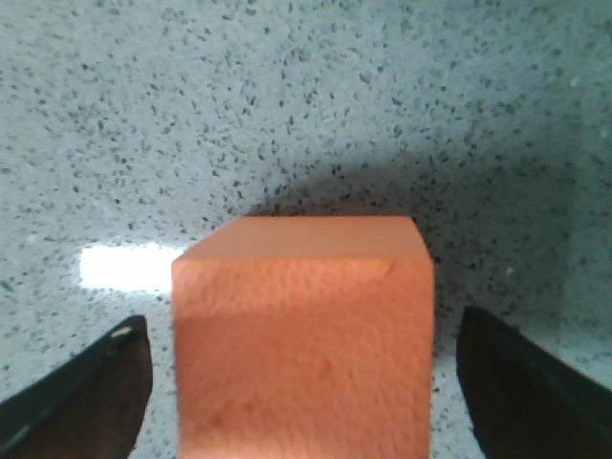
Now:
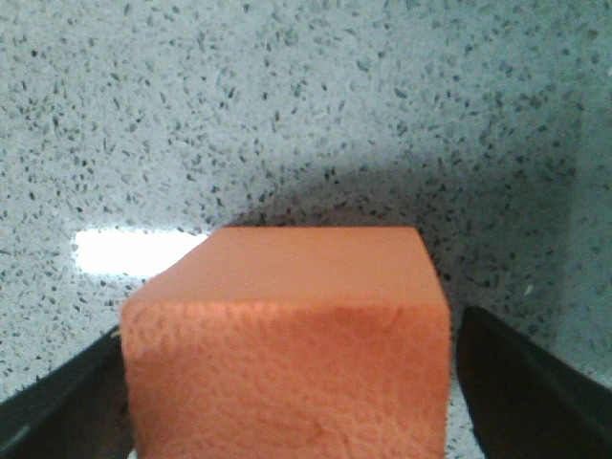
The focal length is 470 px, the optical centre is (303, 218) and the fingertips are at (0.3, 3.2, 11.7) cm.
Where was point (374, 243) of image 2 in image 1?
[374, 225]
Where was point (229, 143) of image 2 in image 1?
[250, 144]
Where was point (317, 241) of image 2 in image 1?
[325, 224]
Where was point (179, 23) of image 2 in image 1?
[210, 42]
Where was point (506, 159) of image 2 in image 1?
[487, 157]
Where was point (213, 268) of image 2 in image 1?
[240, 240]
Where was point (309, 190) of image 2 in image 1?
[318, 184]
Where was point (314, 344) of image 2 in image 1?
[324, 293]
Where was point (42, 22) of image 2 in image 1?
[93, 41]
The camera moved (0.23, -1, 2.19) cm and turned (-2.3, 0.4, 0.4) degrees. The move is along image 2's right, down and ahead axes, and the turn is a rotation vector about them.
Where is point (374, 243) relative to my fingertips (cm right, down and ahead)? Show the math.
In image 1: (374, 225)
Lens distortion: small
Corrected for the turn = (374, 225) rotated by (2.3, -0.4, -0.4) degrees = (371, 206)
Shift in y = 206 - 243 = -37 px
Pixels from centre = 206 - 218 = -12 px
Depth = (focal length * move down - pixels from centre * move ahead) / shift = (470 * (-1) - (-12) * 2.19) / (-37) = (-470 - (-26.28)) / (-37) = -443.72 / (-37) = 12.0 cm
Right of the camera = (x - centre x) * depth / focal length = (374 - 303) * 12.0 / 470 = 1.8 cm
Down from the camera = (y - centre y) * depth / focal length = (243 - 218) * 12.0 / 470 = 0.6 cm
Offset = (right, down, depth) - fingertips = (1.8, 0.6, 12.0) - (0.3, 3.2, 11.7) = (1.5, -2.6, 0.3) cm
Between the fingers? no
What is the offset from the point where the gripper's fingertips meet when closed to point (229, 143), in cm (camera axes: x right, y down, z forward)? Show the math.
In image 1: (250, 144)
Lens distortion: small
Corrected for the turn = (250, 144) rotated by (2.3, -0.4, -0.4) degrees = (246, 125)
Shift in y = 125 - 143 = -18 px
Pixels from centre = 125 - 218 = -93 px
Depth = (focal length * move down - pixels from centre * move ahead) / shift = (470 * (-1) - (-93) * 2.19) / (-18) = (-470 - (-203.67)) / (-18) = -266.33 / (-18) = 14.8 cm
Right of the camera = (x - centre x) * depth / focal length = (229 - 303) * 14.8 / 470 = -2.3 cm
Down from the camera = (y - centre y) * depth / focal length = (143 - 218) * 14.8 / 470 = -2.4 cm
Offset = (right, down, depth) - fingertips = (-2.3, -2.4, 14.8) - (0.3, 3.2, 11.7) = (-2.6, -5.6, 3.1) cm
Between the fingers? no
